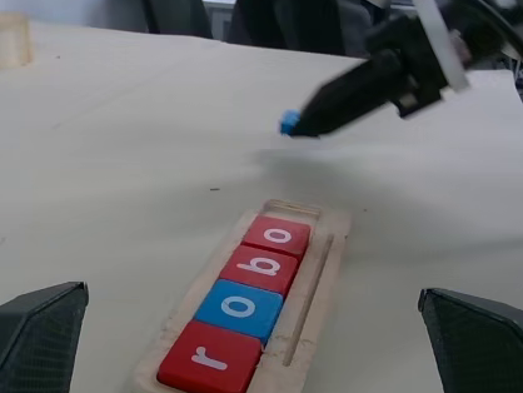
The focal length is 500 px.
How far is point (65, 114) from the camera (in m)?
0.421
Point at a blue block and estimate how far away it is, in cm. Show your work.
Location: (243, 309)
Edges: (207, 296), (275, 320)
Size in the image = sqrt((275 - 207)^2 + (320 - 296)^2) = 72 px
Actual size: about 3.0 cm
Depth = focal length * actual size / size in the image = 500 * 3.0 / 72 = 20.8 cm
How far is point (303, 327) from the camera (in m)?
0.198
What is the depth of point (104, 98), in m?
0.464
